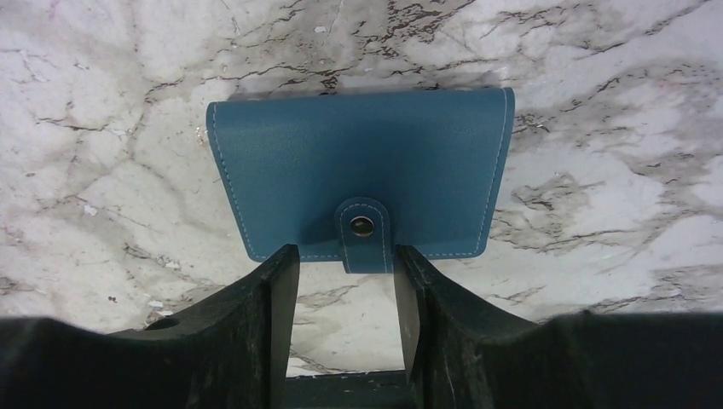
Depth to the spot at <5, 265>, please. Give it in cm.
20.0 cm
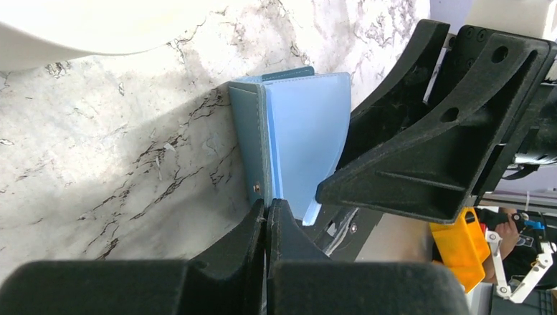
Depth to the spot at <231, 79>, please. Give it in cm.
19.2 cm
